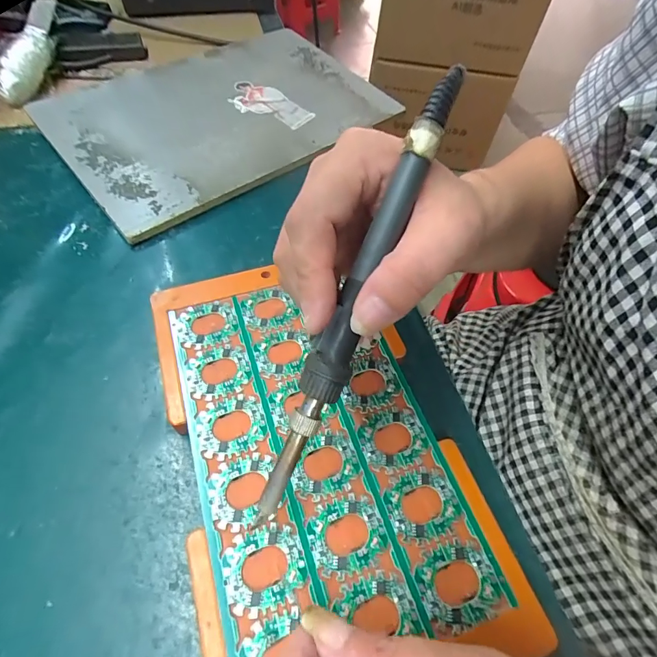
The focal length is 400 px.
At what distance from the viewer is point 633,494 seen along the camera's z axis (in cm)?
20.6

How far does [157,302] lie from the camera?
253mm

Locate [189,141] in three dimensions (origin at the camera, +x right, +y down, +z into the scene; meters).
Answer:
(-0.125, -0.169, 0.359)

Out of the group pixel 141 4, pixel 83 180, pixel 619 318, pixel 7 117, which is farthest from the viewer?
pixel 141 4

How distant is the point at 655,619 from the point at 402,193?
0.265m

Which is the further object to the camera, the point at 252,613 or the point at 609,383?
the point at 609,383

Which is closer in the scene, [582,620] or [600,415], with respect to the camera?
[600,415]

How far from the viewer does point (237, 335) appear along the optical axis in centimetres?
24.1

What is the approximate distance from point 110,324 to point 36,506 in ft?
0.360

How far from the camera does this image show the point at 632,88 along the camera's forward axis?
209 millimetres

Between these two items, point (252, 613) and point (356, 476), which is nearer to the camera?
point (252, 613)

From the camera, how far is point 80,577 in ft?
0.603

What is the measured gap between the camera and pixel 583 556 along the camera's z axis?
0.241 metres

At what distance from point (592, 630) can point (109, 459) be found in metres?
0.301

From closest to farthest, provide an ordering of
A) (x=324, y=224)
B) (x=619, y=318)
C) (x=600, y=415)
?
1. (x=324, y=224)
2. (x=619, y=318)
3. (x=600, y=415)

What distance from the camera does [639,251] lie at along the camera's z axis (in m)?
0.187

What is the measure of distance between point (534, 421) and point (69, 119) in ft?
1.509

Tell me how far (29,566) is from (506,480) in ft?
0.934

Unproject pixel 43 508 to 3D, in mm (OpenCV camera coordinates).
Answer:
(-142, 90, 198)

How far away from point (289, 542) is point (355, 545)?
3.0cm

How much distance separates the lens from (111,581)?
0.604ft

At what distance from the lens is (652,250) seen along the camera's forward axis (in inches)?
7.19

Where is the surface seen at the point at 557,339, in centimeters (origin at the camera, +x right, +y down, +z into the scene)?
(18.2, 0.9, 31.6)
